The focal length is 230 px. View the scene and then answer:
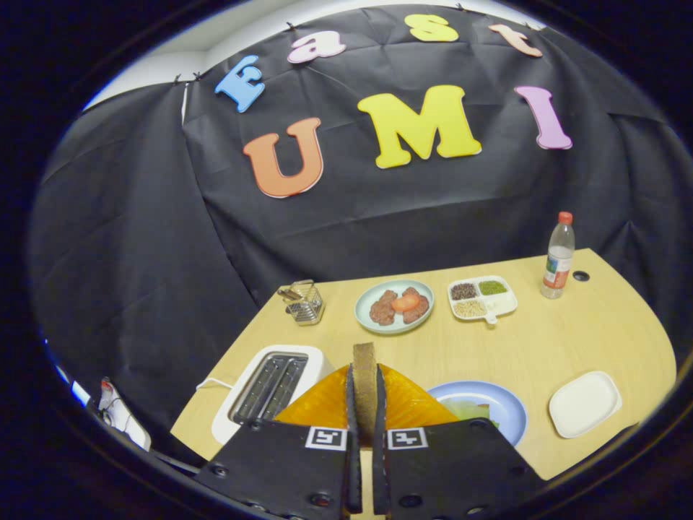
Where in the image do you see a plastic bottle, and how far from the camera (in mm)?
(558, 256), 346 mm

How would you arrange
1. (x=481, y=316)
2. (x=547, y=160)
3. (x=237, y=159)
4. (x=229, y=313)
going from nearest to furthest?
1. (x=481, y=316)
2. (x=547, y=160)
3. (x=237, y=159)
4. (x=229, y=313)

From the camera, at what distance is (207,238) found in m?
0.841

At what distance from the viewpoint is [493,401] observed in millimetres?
229

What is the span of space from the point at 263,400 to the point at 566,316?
1.918 feet

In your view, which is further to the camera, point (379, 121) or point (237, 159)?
point (237, 159)

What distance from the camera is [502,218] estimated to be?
656 mm

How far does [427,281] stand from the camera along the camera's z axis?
63.9cm

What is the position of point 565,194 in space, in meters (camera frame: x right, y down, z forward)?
(0.787, -0.292, 0.525)

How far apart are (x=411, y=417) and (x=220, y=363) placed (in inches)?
23.94

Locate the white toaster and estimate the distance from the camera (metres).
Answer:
(271,386), 0.236 metres

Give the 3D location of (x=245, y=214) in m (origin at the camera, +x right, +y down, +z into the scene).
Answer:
(-0.406, -0.208, 0.846)

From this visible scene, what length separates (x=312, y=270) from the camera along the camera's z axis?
3.000ft

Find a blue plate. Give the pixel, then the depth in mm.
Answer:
(509, 412), 196 mm

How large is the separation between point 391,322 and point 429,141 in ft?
2.058

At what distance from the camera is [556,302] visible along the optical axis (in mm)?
362

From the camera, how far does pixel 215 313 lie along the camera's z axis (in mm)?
831

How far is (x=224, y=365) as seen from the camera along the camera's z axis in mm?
482

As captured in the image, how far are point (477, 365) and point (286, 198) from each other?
816 millimetres

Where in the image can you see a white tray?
[585, 403]

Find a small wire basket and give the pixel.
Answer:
[303,302]

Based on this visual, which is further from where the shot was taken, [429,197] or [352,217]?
[352,217]

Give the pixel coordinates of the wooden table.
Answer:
(556, 339)
